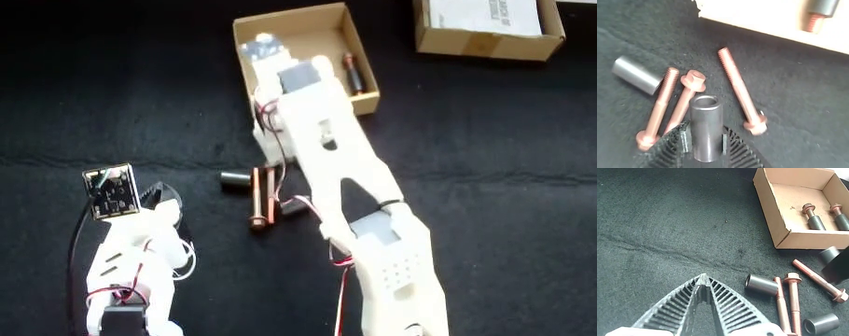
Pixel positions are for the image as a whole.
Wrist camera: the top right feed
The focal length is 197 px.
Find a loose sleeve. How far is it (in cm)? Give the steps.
Location: (635, 74)
Opposite edges: (614, 61), (658, 87)
Apparent size = sqrt((658 - 614)^2 + (87 - 61)^2) = 51 px
True size: about 3.8 cm
Distance = focal length * true size / apparent size = 197 * 3.8 / 51 = 14.7 cm
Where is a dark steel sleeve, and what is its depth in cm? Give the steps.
Location: (705, 127)
Opposite edges: (704, 95), (711, 162)
Apparent size = sqrt((711 - 704)^2 + (162 - 95)^2) = 67 px
True size: about 4.3 cm
Distance = focal length * true size / apparent size = 197 * 4.3 / 67 = 12.6 cm
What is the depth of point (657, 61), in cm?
16.6
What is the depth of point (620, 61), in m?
0.153
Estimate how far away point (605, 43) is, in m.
0.161
